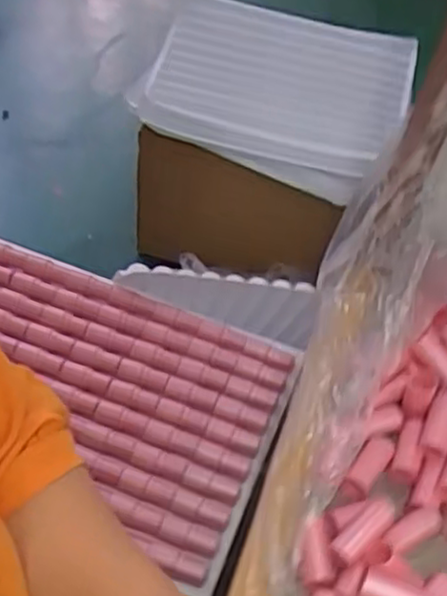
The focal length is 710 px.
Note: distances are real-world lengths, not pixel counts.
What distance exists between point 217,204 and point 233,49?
0.271 m

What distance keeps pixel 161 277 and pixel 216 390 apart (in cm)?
16.1

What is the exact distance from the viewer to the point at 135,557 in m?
0.356

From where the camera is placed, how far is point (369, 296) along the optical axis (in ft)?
1.805

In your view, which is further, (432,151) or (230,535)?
(230,535)

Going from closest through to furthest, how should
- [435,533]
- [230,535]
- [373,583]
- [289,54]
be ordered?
[373,583]
[435,533]
[230,535]
[289,54]

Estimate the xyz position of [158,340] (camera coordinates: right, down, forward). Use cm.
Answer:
(-7.3, 4.9, 80.5)

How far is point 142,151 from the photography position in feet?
4.423

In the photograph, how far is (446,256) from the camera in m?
0.539

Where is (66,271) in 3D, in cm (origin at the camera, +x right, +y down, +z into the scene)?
(-18.9, -3.2, 85.7)

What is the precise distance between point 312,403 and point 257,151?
797 millimetres

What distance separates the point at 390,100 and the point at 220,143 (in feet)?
1.049

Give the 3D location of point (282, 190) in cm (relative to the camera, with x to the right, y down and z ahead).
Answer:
(10.0, -18.2, 127.4)

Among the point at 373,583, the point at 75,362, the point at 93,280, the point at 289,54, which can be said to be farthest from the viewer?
the point at 289,54

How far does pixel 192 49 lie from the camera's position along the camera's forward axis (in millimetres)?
1336

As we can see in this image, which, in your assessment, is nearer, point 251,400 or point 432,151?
point 432,151

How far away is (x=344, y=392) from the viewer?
529 mm

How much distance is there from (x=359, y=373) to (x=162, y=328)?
0.329 meters

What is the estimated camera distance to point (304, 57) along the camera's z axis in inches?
54.28

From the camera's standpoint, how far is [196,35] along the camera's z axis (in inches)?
52.56

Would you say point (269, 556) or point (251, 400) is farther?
point (251, 400)

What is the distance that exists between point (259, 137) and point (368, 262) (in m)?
0.733

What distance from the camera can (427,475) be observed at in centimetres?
52.4
